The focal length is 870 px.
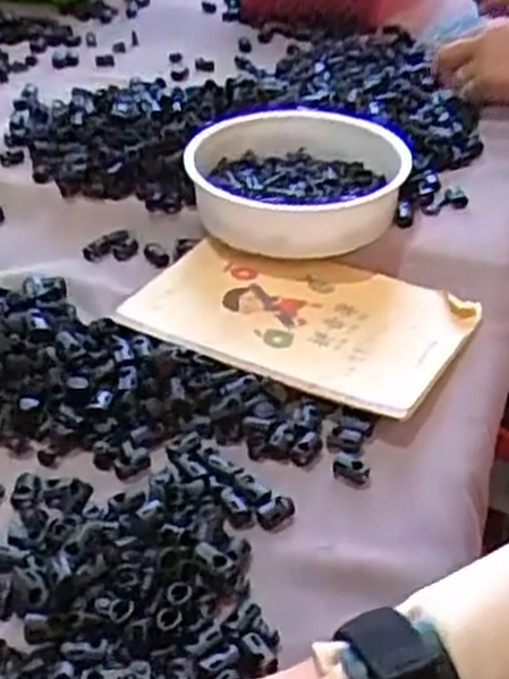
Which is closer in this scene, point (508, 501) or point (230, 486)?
point (230, 486)

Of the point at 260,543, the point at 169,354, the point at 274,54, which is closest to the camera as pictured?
the point at 260,543

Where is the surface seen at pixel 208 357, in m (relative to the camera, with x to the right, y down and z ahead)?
(-0.029, 0.012, 0.538)

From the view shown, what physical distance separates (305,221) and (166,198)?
5.29 inches

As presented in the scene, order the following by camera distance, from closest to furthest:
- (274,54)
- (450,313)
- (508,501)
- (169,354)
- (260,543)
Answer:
1. (260,543)
2. (169,354)
3. (450,313)
4. (508,501)
5. (274,54)

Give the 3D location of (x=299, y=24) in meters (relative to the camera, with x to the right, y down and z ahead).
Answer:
(0.052, -0.359, 1.050)

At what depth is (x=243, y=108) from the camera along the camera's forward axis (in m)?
0.763

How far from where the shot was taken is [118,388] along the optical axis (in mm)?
512

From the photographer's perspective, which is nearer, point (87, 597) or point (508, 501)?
point (87, 597)

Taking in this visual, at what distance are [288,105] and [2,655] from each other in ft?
1.758

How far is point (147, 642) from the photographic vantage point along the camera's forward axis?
0.372m

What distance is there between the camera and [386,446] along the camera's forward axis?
0.499 meters

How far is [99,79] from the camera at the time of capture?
0.934 m

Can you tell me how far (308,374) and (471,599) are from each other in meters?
0.238

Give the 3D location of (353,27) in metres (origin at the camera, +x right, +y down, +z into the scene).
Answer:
(0.115, -0.359, 1.059)

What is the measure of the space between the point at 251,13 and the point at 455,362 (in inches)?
26.29

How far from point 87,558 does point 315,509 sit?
125 millimetres

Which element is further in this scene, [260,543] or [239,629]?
[260,543]

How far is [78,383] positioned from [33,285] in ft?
0.365

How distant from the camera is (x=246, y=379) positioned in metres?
0.520

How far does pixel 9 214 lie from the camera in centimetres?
70.9

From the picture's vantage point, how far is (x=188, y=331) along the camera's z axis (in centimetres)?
56.3

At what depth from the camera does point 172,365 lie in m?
0.525
